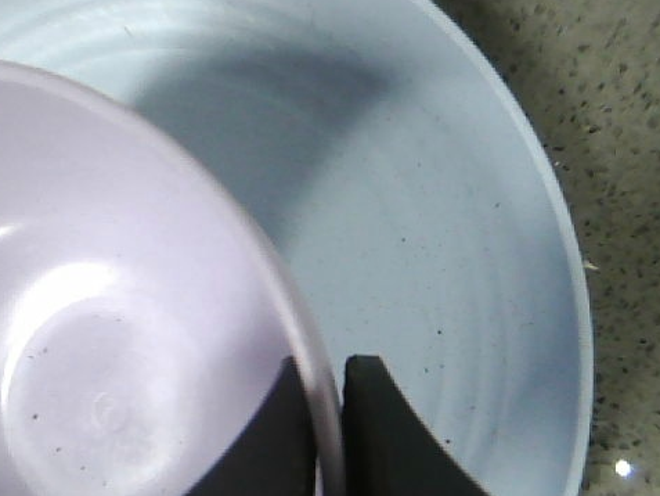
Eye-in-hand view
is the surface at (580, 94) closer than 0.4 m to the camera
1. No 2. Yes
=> 2. Yes
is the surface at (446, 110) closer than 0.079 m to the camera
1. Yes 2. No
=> 2. No
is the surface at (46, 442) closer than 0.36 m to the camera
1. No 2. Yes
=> 2. Yes
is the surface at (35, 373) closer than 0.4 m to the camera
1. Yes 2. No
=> 1. Yes
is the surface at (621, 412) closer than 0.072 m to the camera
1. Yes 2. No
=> 2. No
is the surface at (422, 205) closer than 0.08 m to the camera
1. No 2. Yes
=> 1. No
